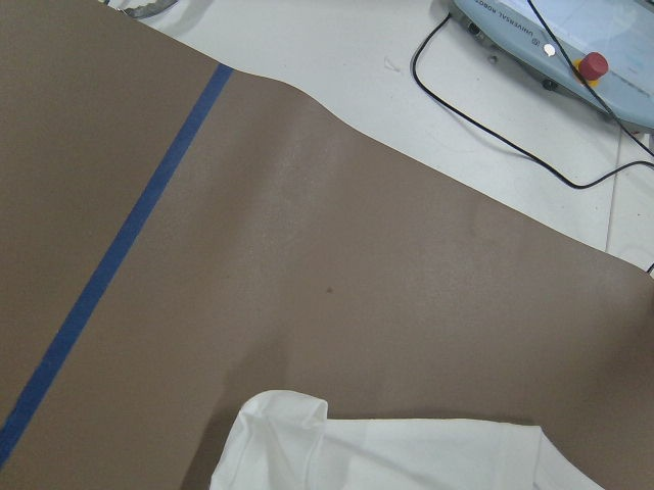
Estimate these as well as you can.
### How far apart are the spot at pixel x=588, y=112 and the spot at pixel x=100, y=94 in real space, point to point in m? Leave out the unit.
0.529

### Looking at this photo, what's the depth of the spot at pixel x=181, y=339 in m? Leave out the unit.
0.258

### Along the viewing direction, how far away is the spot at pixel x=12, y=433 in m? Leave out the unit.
0.223

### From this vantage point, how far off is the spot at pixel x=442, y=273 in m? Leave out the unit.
0.319

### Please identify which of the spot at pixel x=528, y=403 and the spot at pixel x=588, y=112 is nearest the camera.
spot at pixel x=528, y=403

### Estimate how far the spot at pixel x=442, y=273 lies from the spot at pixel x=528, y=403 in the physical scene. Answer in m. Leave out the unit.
0.100

